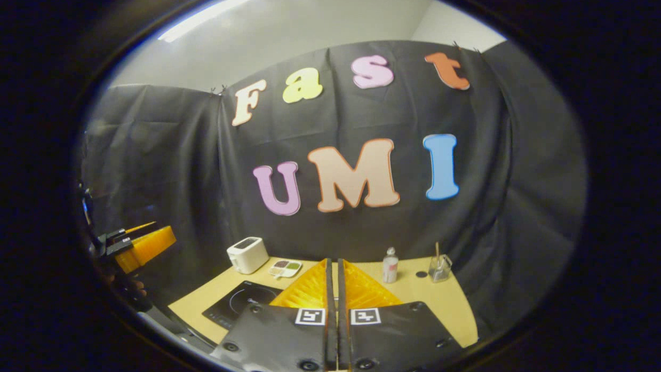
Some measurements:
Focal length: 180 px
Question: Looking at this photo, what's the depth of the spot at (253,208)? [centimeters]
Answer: 93.5

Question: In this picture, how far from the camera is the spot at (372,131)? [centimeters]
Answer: 69.5

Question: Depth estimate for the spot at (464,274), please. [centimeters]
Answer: 64.6

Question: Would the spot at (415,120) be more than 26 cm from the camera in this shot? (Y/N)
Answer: Y.

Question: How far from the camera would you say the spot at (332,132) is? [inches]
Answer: 29.0

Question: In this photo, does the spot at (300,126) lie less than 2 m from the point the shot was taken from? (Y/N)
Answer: Y.

